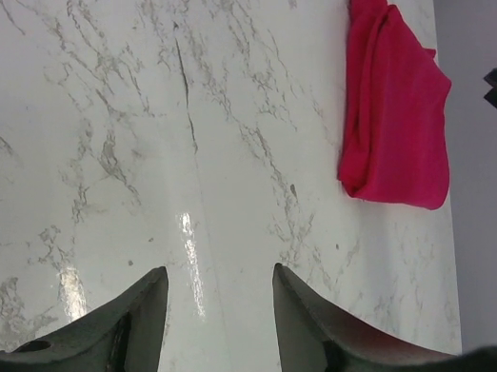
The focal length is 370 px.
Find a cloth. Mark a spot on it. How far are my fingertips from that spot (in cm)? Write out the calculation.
Where the fingertips would meet: at (218, 276), depth ≈ 14.9 cm
Cloth: at (393, 162), depth ≈ 44.0 cm
Ahead = object depth - fingertip depth = 44.0 - 14.9 = 29.1 cm
Right of the fingertips ≈ 20.5 cm
Down from the fingertips ≈ -9.9 cm
Straight-line distance = √(ahead² + right² + down²) = √(29.1² + 20.5² + (-9.9)²) = 36.9 cm
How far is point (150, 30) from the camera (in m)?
0.272
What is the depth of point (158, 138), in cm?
27.6
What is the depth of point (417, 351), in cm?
7.3
